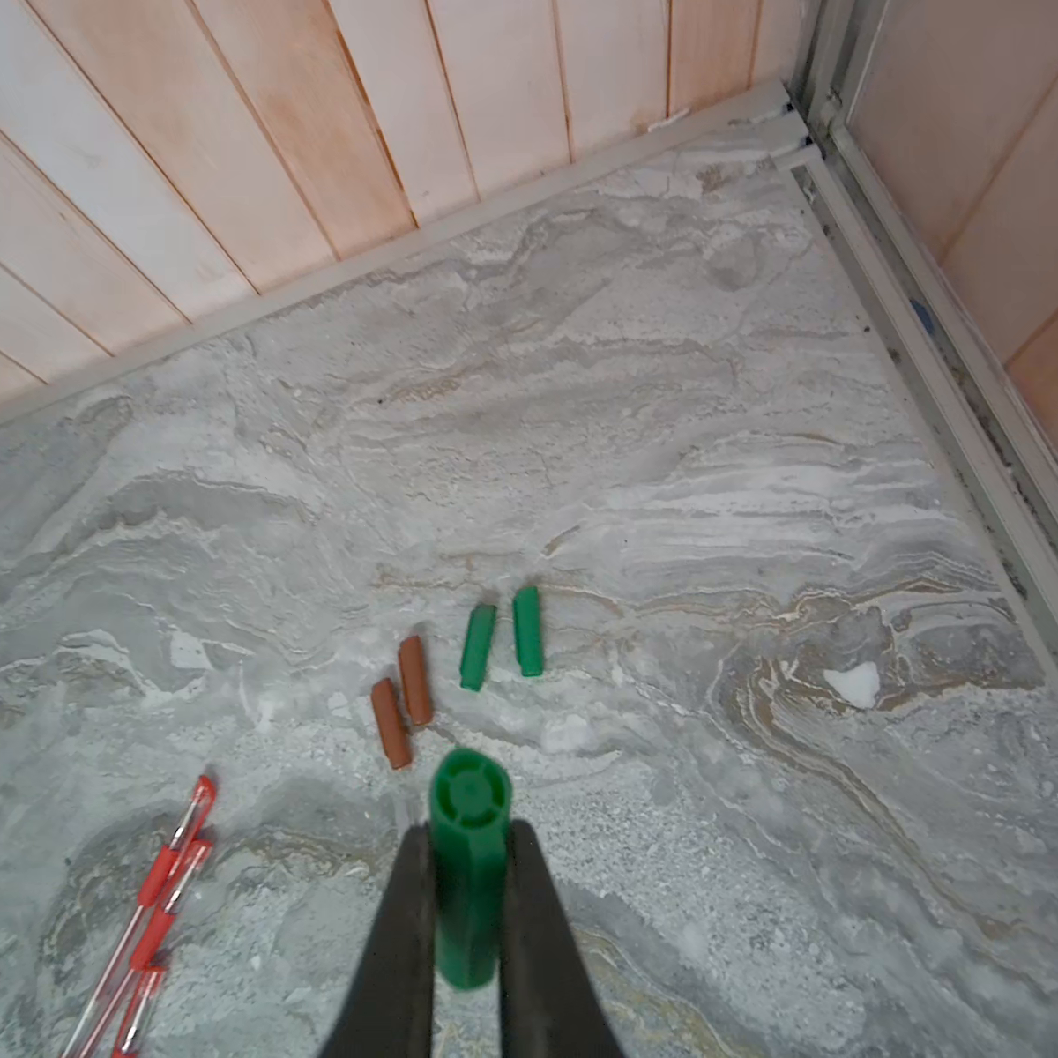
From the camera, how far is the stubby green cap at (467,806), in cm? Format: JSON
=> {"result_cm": 8}
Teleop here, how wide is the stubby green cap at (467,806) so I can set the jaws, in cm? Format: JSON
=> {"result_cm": 1}
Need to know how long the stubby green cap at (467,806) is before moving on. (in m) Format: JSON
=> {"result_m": 0.04}
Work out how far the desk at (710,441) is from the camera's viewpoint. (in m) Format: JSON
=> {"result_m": 0.31}
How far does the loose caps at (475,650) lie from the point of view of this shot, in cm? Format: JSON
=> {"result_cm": 30}
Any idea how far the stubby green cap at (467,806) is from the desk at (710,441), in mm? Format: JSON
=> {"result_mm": 275}
